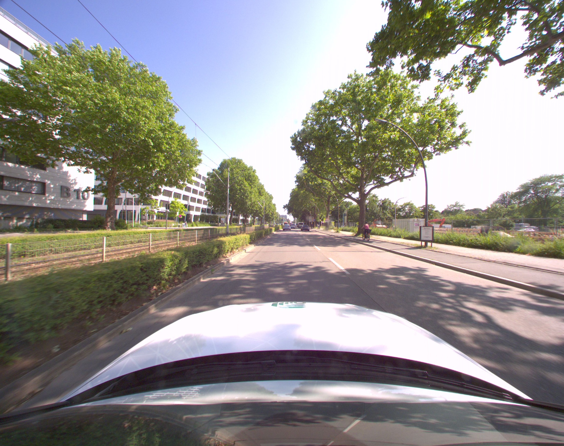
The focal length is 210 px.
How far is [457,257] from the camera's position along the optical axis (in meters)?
9.85

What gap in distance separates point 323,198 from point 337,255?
39268mm

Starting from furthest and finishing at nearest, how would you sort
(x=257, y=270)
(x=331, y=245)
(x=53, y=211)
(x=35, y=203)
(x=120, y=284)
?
(x=53, y=211) → (x=35, y=203) → (x=331, y=245) → (x=257, y=270) → (x=120, y=284)

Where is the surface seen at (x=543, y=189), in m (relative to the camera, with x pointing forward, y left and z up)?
(79.08, -96.69, 11.82)

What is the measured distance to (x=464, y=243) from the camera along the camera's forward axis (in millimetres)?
14447

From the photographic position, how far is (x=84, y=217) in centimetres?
3461

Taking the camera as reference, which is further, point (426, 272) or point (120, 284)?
point (426, 272)

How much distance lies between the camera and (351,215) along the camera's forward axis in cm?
7970

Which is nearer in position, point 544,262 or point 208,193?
point 544,262

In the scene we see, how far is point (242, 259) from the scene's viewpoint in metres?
9.53

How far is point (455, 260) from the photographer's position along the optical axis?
29.9ft

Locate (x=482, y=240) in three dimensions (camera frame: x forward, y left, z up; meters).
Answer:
(12.92, -12.06, -1.16)

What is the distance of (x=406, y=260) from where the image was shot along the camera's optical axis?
975cm

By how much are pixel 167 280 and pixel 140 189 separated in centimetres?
3317

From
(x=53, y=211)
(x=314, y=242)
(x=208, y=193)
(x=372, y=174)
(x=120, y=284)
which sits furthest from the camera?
(x=208, y=193)

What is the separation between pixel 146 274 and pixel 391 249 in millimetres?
12872

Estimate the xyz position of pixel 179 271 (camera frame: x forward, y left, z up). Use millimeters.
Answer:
(5135, 2594, -1183)

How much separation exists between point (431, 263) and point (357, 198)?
22619 millimetres

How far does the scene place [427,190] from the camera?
44.3 feet

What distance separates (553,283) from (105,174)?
130ft

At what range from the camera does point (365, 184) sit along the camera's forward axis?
24564 mm

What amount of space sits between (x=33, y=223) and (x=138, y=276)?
3039 cm
